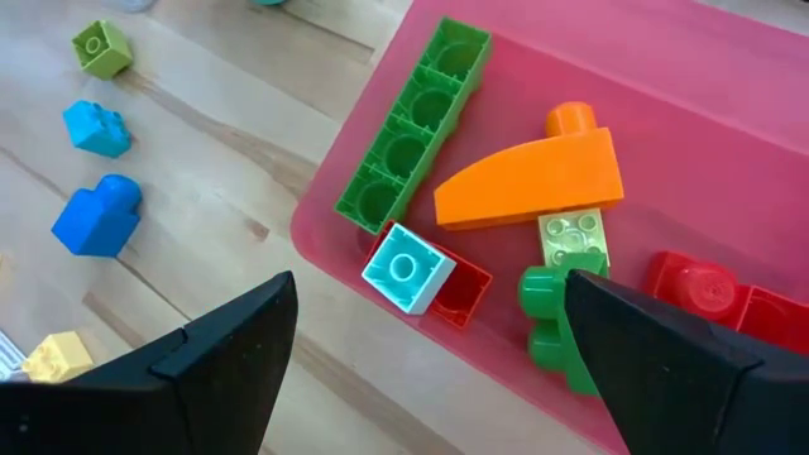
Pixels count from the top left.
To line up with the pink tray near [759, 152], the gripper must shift right.
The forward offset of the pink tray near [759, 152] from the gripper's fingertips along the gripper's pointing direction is 4.9 inches.
